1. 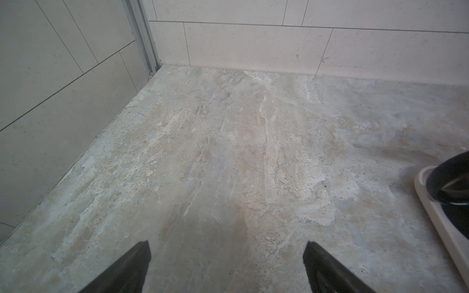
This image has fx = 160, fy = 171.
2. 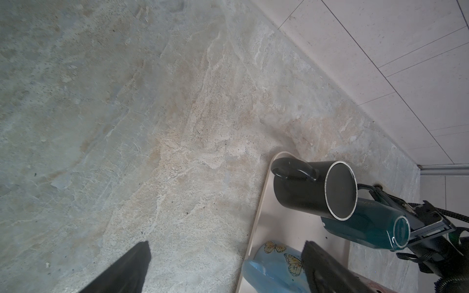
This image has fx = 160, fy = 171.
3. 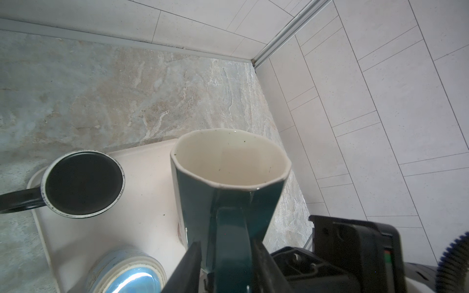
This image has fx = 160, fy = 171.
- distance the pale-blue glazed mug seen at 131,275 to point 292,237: 0.538 meters
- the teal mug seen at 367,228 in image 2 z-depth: 0.282 meters
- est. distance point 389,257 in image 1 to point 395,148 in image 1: 0.149 meters
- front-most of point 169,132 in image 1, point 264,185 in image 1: point 264,185 in image 1
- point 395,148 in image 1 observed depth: 0.224 meters
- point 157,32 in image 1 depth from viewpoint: 0.385 meters
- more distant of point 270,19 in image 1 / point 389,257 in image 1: point 270,19 in image 1
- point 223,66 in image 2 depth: 0.283 meters
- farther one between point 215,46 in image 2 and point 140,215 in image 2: point 215,46 in image 2
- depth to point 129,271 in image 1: 0.072 meters
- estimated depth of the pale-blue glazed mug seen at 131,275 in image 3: 0.193 meters
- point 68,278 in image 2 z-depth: 0.175 meters
